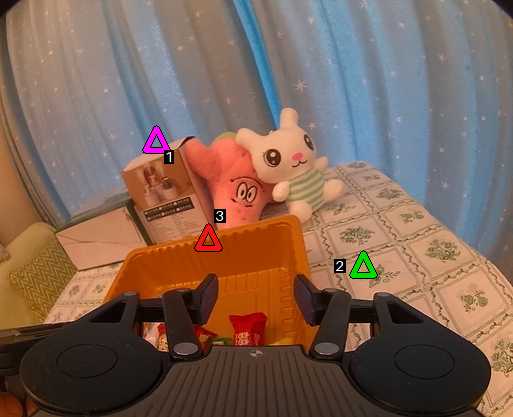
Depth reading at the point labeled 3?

Relative to the camera, the point labeled 3 sits at a depth of 32.0 centimetres.

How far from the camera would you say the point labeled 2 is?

From where the picture was taken, the point labeled 2 is about 29.0 centimetres away.

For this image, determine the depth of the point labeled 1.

Measured from the camera, the point labeled 1 is 74.8 centimetres away.

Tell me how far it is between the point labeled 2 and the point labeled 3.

The actual distance between the point labeled 2 and the point labeled 3 is close to 20.9 centimetres.

